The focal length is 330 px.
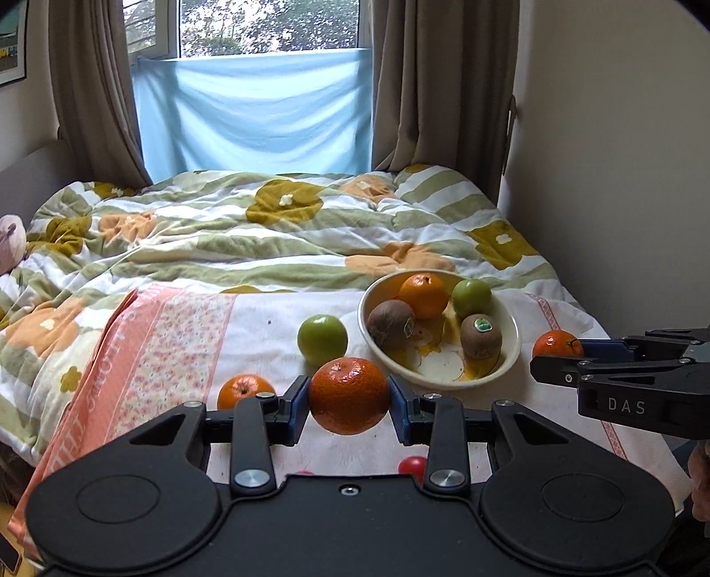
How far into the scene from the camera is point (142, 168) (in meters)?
1.30

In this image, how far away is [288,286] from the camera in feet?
2.52

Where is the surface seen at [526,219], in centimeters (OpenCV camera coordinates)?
(74.6, -37.4, 122.7)

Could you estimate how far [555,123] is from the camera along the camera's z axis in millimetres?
915

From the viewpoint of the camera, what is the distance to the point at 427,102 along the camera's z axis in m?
1.08

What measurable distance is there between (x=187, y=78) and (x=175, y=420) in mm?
1707

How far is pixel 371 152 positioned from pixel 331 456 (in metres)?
1.37

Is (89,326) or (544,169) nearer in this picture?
(89,326)

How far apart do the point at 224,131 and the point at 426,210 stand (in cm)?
103.7

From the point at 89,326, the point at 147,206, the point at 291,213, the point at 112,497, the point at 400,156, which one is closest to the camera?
the point at 112,497

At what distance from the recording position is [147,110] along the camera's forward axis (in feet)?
3.92

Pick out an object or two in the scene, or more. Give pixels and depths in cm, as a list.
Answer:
- small red fruit (411, 465): 25.6 cm

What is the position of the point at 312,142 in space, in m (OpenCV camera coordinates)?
(-0.180, -0.798, 1.445)

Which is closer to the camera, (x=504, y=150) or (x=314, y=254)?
(x=314, y=254)

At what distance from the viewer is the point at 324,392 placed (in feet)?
0.43

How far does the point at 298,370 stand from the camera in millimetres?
363

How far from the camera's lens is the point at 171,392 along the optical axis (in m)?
0.33

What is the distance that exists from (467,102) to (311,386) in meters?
1.47
